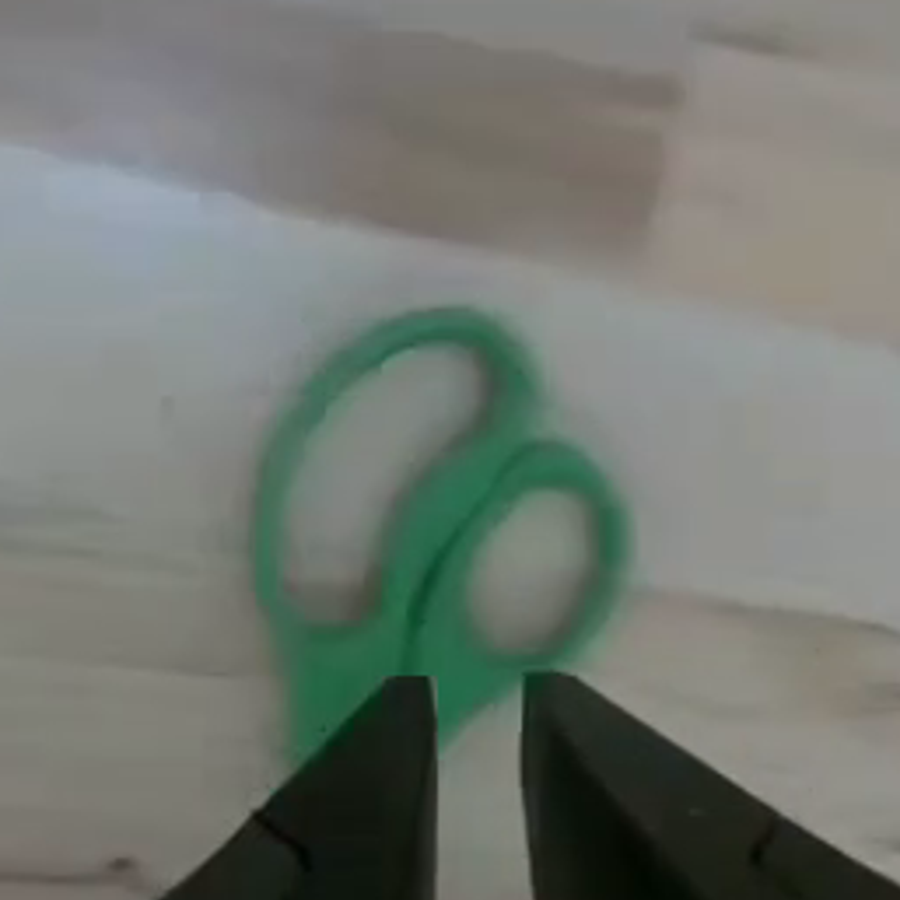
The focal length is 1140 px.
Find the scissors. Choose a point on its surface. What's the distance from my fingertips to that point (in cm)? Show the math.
Where the fingertips would meet: at (493, 731), depth ≈ 11.0 cm
Scissors: at (418, 639), depth ≈ 16.3 cm
Forward = object depth - fingertip depth = 16.3 - 11.0 = 5.3 cm
Right of the fingertips ≈ -0.6 cm
Down from the fingertips ≈ -0.4 cm
Total distance = √(forward² + right² + down²) = √(5.3² + (-0.6)² + (-0.4)²) = 5.3 cm
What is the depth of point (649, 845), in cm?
7.1
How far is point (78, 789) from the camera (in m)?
0.158
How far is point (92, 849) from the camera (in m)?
0.160
